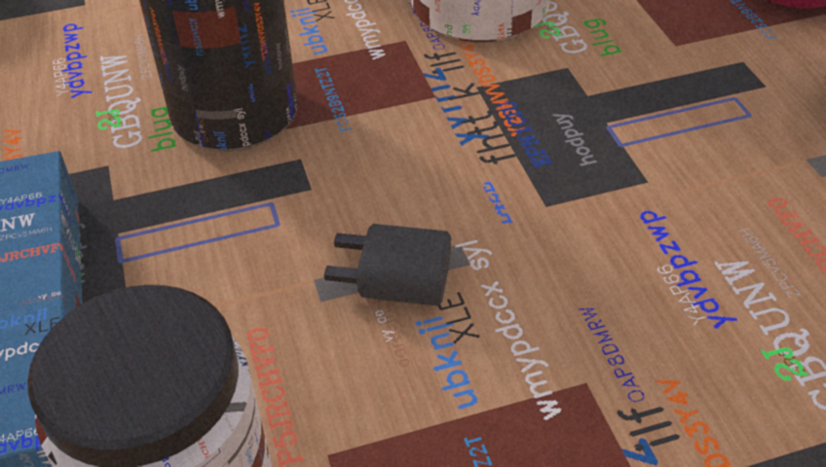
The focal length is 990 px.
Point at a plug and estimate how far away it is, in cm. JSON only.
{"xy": [396, 264], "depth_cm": 46.3}
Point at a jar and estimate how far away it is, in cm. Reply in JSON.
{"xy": [145, 385], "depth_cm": 31.3}
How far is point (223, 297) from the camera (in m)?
0.48
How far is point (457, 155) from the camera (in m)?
0.55
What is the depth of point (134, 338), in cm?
32.7
